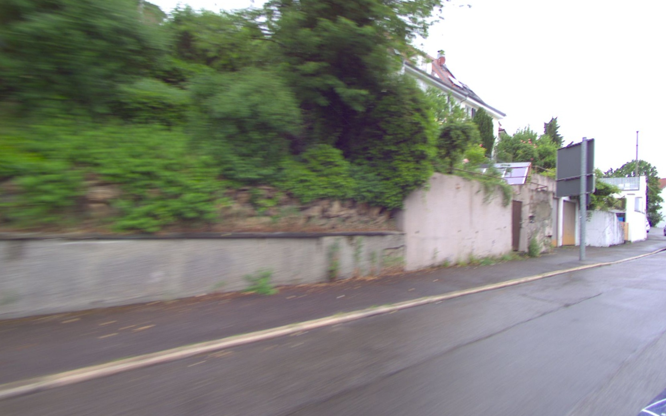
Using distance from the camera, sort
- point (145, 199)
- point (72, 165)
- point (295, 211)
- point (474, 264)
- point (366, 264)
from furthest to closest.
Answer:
point (474, 264) > point (366, 264) > point (295, 211) > point (145, 199) > point (72, 165)

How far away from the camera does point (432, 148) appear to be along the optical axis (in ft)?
37.2

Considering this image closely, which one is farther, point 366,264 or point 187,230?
point 366,264

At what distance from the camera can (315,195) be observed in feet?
28.4

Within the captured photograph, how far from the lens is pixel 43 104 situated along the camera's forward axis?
19.3 feet

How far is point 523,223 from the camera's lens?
49.7ft

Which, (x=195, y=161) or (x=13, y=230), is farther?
(x=195, y=161)

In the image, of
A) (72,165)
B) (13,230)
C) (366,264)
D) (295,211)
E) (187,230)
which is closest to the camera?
(13,230)

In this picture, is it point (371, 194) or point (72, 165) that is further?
point (371, 194)

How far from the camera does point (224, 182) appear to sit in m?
7.26

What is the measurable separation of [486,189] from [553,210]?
19.3 ft

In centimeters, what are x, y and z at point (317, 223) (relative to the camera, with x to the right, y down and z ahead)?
(-35, 33, 865)

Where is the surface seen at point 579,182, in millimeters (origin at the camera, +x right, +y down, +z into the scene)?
(9516, -939, 15345)

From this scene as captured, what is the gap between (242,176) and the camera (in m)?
7.36

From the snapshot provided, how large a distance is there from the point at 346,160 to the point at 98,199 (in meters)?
5.20

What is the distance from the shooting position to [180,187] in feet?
22.1

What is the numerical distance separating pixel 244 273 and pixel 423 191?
565cm

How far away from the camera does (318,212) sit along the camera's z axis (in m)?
8.82

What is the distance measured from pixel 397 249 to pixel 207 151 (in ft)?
17.3

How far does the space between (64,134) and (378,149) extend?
6.54 m

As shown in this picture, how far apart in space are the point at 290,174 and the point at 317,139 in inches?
120

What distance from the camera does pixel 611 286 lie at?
358 inches

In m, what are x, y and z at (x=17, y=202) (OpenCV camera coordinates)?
(-4.23, -0.07, 5.36)
